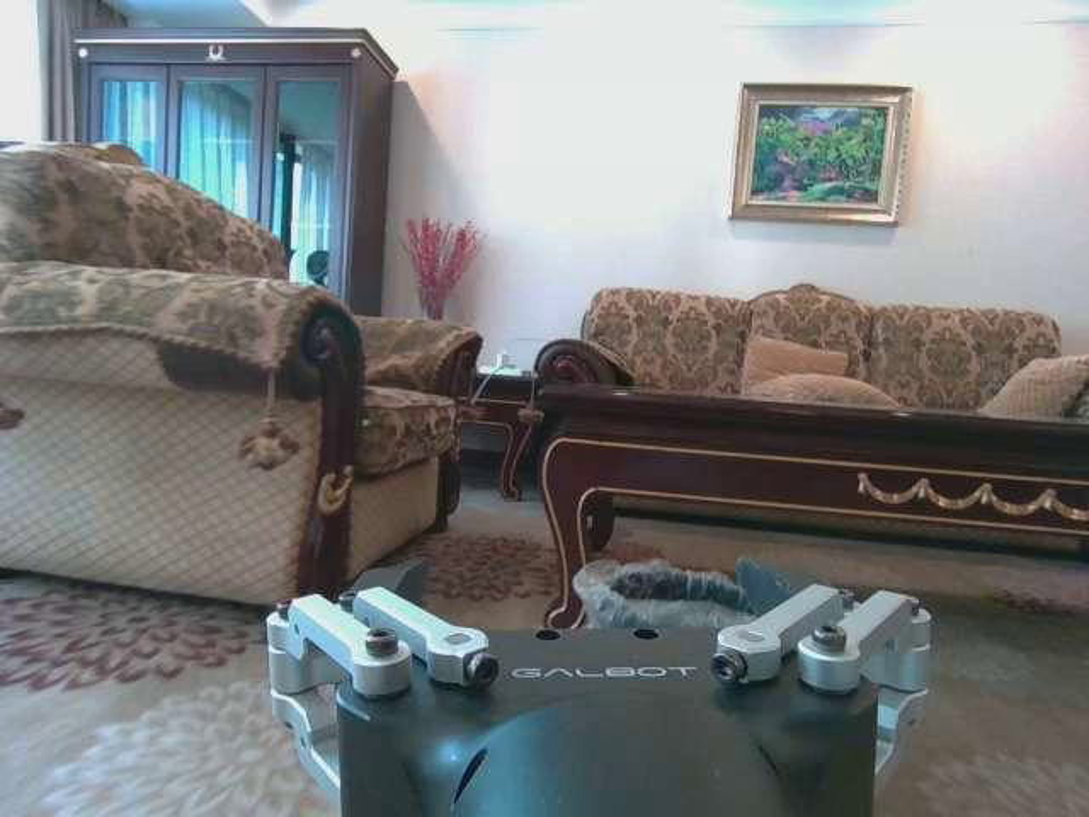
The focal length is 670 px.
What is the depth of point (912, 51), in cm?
316.9
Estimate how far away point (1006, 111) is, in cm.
311.5
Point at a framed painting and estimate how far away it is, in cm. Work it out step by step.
Pixel: (822, 148)
Edges: (738, 148), (906, 156)
Apparent span = sqrt((906 - 738)**2 + (156 - 148)**2) = 168 px
Real span ~ 78.9 cm
Distance = focal length * real span / apparent span = 670 * 78.9 / 168 = 314.7 cm
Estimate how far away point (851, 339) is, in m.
3.004
